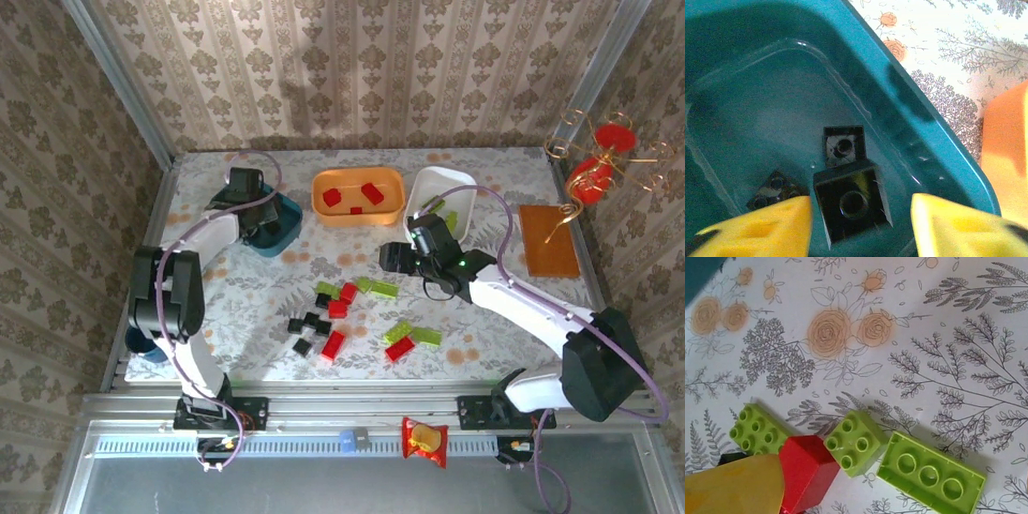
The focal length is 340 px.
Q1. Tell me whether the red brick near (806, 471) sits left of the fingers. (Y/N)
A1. Y

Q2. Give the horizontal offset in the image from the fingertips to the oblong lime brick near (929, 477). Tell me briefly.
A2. Close to 17 mm right.

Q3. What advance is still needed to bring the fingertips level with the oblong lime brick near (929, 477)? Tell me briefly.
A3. Close to 84 mm.

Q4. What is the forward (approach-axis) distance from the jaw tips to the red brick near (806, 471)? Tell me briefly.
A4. 91 mm forward.

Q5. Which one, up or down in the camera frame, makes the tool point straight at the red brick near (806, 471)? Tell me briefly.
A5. Down, in the image.

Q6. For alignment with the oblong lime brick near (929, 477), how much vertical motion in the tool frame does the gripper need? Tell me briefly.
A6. 93 mm down relative to the gripper axis.

